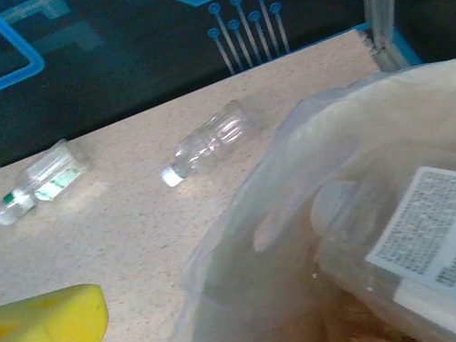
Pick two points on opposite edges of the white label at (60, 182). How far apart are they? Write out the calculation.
Physical size ≈ 7.9 cm
Edge pixels: (38, 199), (78, 169)
Size in pixels = √((78 − 38)² + (199 − 169)²) = 50 px
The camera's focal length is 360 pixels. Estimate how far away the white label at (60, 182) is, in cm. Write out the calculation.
Distance = focal length × physical size ÷ size in pixels = 360 × 7.9 ÷ 50 = 56.9 cm
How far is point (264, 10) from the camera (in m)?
0.584
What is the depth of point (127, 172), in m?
0.603
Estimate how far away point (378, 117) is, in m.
0.197
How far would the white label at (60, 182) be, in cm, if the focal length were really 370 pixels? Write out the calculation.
Distance = focal length × physical size ÷ size in pixels = 370 × 7.9 ÷ 50 = 58.5 cm
